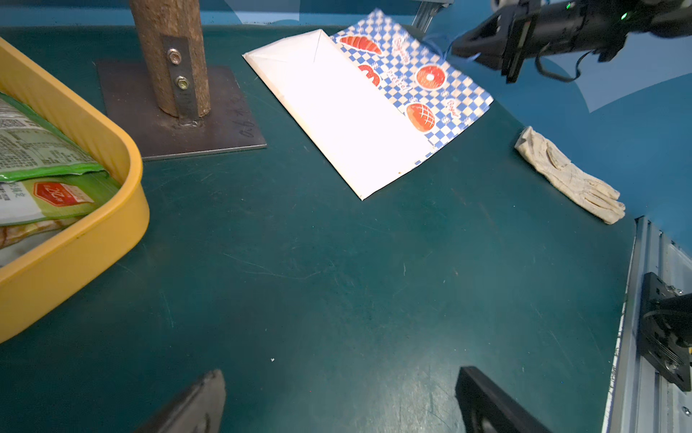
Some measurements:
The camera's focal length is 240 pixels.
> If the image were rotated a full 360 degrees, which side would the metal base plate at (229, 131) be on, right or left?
left
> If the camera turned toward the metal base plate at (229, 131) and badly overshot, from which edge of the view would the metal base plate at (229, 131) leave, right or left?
right
